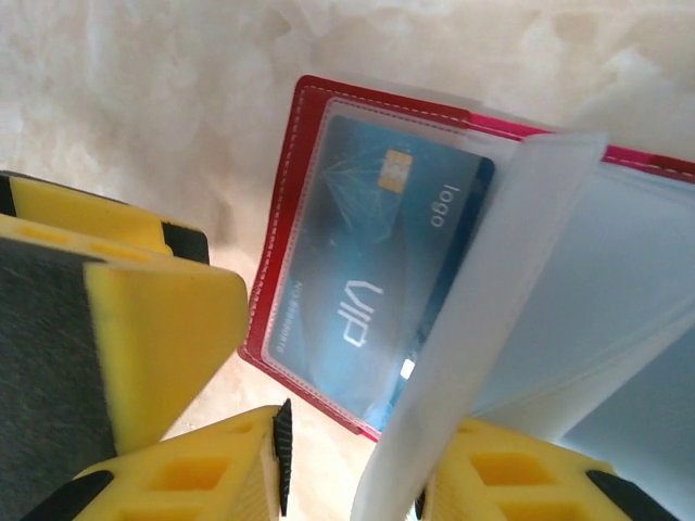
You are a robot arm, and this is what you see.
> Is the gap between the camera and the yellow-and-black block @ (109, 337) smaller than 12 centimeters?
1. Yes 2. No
1. Yes
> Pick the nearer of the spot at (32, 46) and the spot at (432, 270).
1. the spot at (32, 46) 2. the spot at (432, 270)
2. the spot at (432, 270)
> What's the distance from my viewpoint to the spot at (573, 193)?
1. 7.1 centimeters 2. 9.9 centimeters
2. 9.9 centimeters
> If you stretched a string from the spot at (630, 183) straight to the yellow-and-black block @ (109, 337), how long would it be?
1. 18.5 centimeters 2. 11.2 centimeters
2. 11.2 centimeters
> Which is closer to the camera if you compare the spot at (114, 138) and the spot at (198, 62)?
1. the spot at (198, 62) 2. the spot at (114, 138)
1. the spot at (198, 62)
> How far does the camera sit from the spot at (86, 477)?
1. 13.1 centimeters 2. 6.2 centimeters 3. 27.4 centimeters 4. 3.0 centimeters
2. 6.2 centimeters
